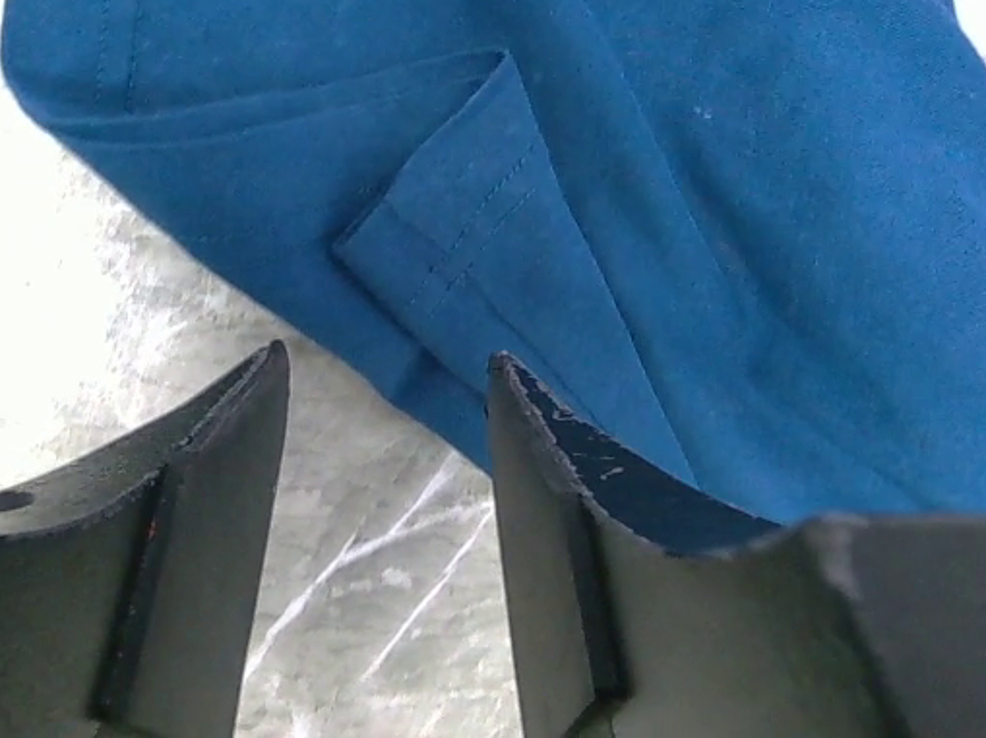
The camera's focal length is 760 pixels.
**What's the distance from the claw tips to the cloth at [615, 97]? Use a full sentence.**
The distance from the fingertips to the cloth is 0.081m.

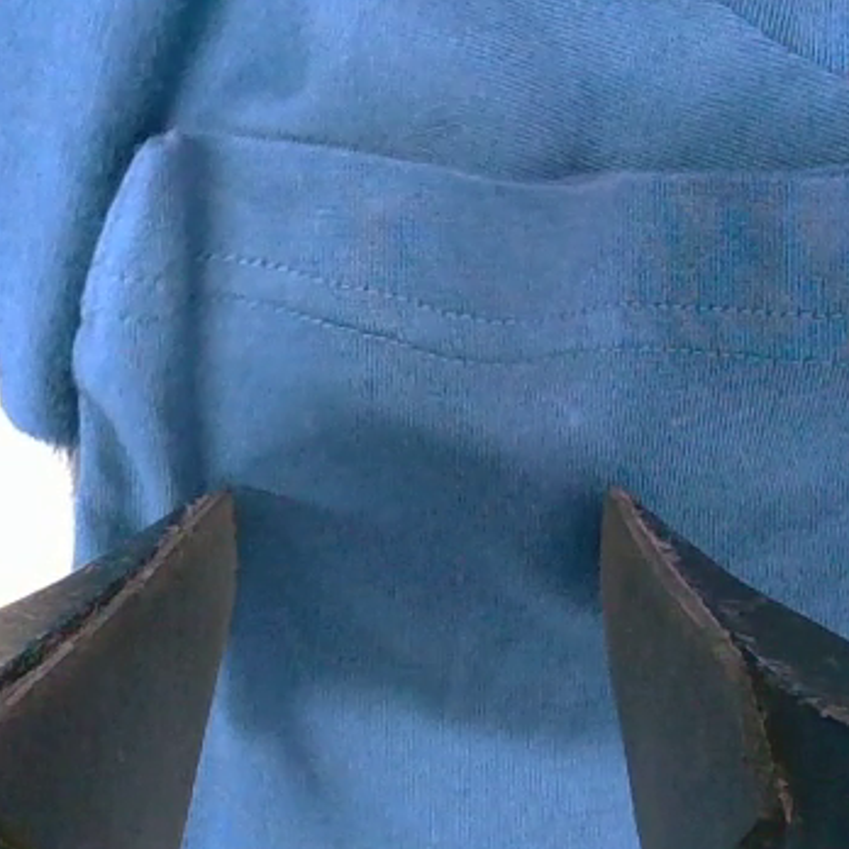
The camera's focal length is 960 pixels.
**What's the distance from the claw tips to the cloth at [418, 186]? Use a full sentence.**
The distance from the fingertips to the cloth at [418, 186] is 0.051m.

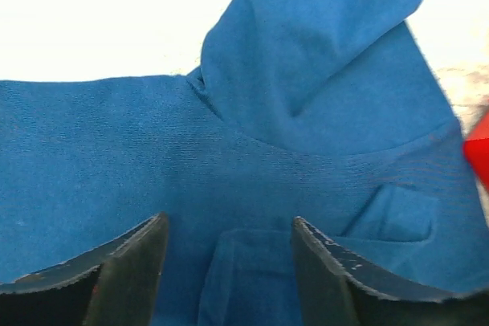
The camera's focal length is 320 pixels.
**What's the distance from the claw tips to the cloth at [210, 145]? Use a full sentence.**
The distance from the fingertips to the cloth at [210, 145] is 0.045m.

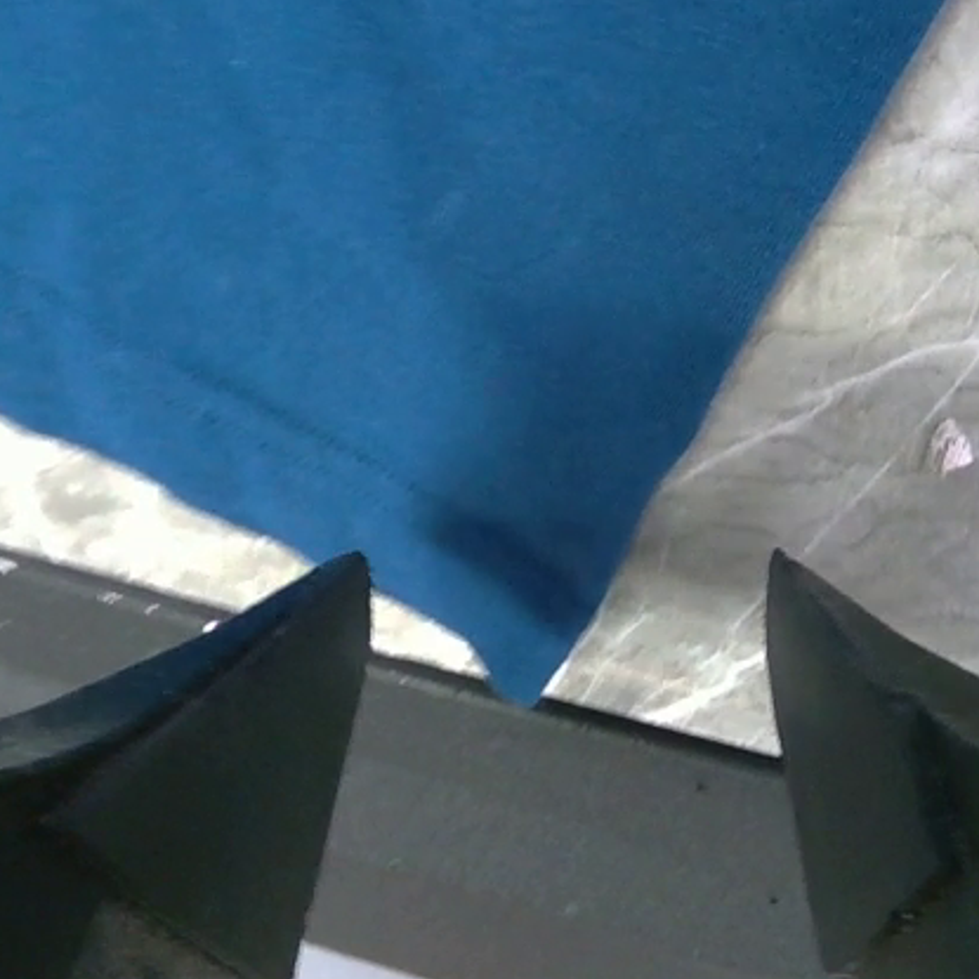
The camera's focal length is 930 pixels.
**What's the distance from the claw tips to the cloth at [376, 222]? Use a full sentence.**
The distance from the fingertips to the cloth is 0.062m.

